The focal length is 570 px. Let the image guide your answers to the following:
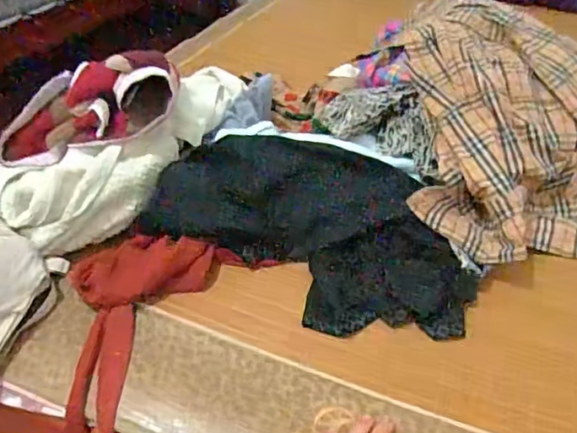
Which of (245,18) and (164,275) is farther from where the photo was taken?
(245,18)

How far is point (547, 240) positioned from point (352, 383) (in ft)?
1.14

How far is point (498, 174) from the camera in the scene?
67.5 cm

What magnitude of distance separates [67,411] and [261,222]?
295 millimetres

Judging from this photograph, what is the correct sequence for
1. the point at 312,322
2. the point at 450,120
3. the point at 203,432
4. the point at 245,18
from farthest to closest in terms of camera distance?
the point at 245,18
the point at 450,120
the point at 312,322
the point at 203,432

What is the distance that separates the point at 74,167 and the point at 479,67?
53.5 cm

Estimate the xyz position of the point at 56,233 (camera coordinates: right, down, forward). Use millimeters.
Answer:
(-268, 19, 675)

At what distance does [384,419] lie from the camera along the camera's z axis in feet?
1.84

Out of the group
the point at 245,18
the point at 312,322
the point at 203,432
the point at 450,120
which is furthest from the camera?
the point at 245,18

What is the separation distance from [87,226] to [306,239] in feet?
0.86

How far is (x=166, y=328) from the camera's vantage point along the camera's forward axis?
0.64m

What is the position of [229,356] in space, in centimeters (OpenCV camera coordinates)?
(-6.3, 15.0, 61.6)

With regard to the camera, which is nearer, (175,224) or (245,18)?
(175,224)

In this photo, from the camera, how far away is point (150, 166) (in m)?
0.72

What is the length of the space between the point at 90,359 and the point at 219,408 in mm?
146

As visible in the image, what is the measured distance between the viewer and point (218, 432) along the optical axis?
22.30 inches

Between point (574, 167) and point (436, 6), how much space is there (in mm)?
377

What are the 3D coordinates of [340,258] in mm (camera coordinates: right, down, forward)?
(64, 52, 693)

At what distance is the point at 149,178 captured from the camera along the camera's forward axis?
2.375ft

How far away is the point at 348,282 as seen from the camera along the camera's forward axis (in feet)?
2.21

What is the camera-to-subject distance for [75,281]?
2.170 ft

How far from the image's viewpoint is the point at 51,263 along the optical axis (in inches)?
26.89

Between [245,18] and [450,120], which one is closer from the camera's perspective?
[450,120]
